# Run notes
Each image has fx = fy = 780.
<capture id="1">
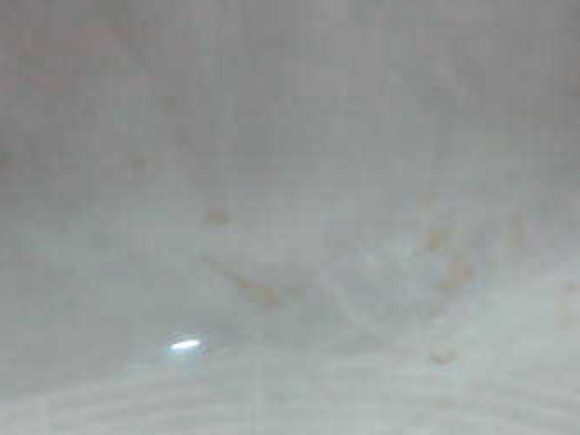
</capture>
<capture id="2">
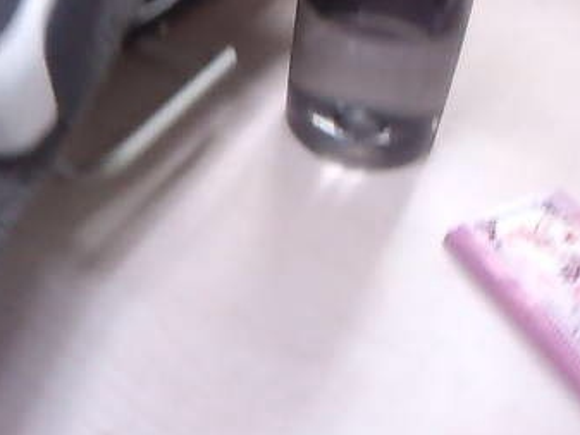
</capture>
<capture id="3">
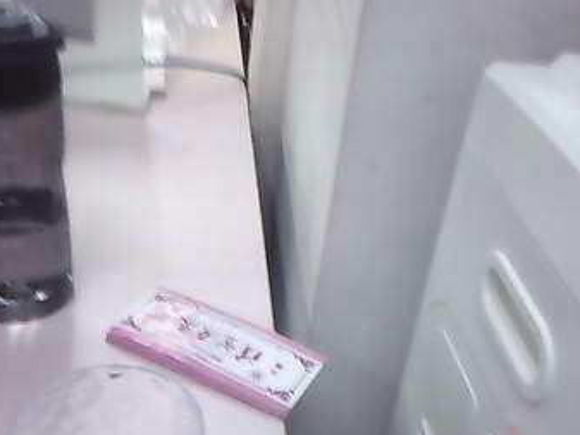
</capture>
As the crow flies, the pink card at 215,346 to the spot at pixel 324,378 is 128 millimeters.
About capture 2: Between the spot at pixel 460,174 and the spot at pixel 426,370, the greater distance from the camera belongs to the spot at pixel 460,174.
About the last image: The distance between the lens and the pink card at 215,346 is 503 millimeters.
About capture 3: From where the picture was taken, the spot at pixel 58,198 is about 499 millimeters away.
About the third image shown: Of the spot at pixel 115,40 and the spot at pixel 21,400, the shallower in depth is the spot at pixel 21,400.
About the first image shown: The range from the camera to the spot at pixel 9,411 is 127 millimeters.
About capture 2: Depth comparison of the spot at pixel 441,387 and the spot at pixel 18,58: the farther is the spot at pixel 441,387.
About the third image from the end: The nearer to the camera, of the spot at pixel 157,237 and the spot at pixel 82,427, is the spot at pixel 157,237.
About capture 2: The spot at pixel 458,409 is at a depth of 261 millimeters.
